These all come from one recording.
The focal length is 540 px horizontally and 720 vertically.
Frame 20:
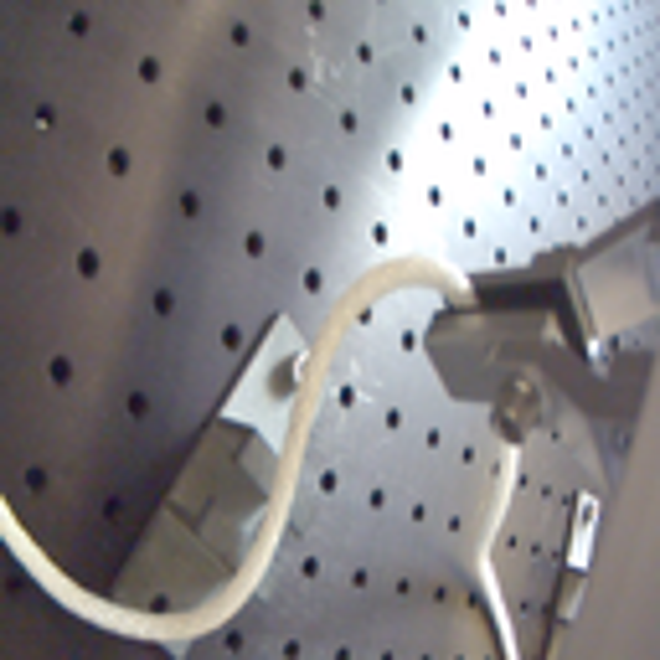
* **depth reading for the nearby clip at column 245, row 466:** 14 cm
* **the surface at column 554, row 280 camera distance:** 11 cm
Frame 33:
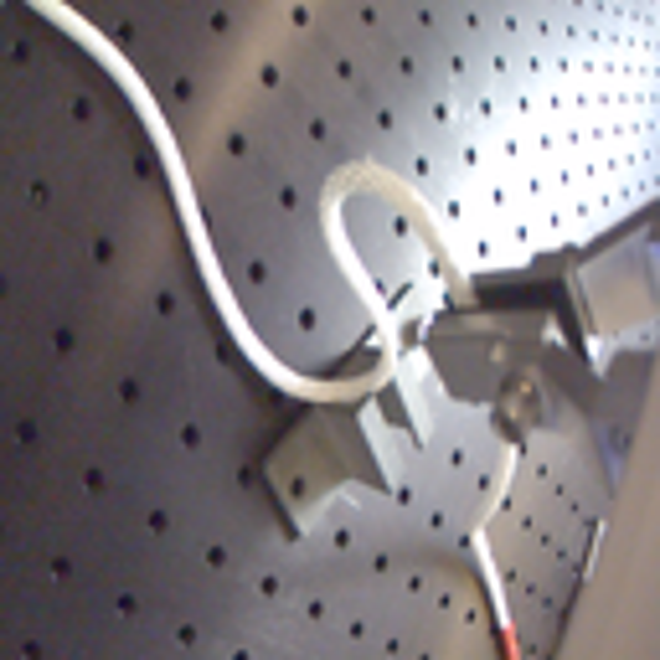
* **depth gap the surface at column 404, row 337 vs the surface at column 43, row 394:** 8 cm
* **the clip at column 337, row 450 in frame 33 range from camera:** 21 cm
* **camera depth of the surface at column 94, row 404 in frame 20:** 14 cm
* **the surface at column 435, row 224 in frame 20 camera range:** 23 cm
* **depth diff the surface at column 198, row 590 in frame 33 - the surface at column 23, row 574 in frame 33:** 4 cm
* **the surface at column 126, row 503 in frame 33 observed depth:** 16 cm
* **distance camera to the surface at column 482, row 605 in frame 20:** 25 cm
